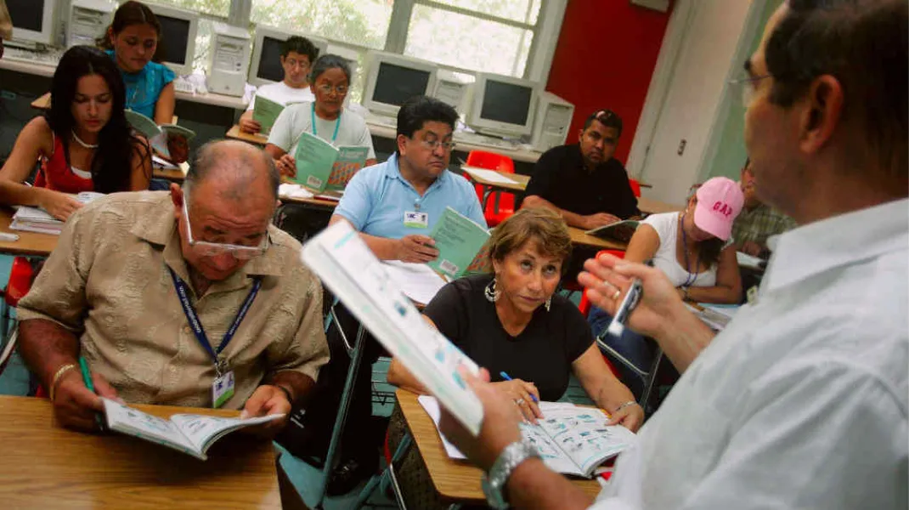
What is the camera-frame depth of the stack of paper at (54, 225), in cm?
245.9
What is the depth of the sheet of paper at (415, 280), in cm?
281.2
